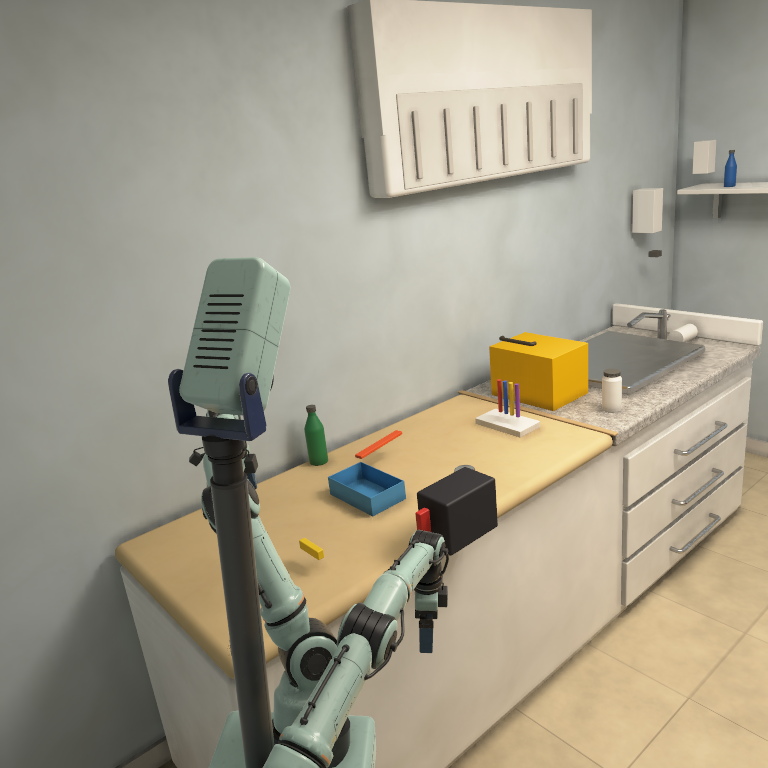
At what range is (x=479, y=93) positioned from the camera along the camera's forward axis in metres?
2.599

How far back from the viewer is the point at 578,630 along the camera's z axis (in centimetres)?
262.2

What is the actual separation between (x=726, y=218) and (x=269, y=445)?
9.462 feet

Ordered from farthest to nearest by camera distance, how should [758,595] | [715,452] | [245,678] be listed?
[715,452] > [758,595] > [245,678]

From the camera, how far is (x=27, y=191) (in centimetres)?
178.2

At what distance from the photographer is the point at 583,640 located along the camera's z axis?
2.664m

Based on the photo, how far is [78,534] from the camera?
2.044 m

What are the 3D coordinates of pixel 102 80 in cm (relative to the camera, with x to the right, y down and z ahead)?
(-76.1, -82.0, 184.8)

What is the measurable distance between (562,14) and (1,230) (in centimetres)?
232.2

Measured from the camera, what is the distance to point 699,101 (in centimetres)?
369.3

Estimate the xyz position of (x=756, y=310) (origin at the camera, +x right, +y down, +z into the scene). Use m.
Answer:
(2.065, -0.407, 3.789)

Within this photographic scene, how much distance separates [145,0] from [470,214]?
57.58 inches

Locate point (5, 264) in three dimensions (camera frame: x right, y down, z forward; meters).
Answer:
(-0.986, -0.311, 1.781)

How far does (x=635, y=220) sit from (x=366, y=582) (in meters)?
2.701

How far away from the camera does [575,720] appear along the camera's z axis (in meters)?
2.373

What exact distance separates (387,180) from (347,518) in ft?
3.861

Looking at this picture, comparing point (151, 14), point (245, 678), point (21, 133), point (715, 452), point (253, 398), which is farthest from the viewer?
point (715, 452)

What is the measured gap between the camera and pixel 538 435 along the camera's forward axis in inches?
98.91

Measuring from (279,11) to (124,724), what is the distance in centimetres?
236.1

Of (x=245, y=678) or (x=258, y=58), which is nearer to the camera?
(x=245, y=678)

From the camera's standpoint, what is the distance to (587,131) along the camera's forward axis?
3089 millimetres

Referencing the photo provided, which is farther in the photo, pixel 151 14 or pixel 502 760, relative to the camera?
pixel 502 760
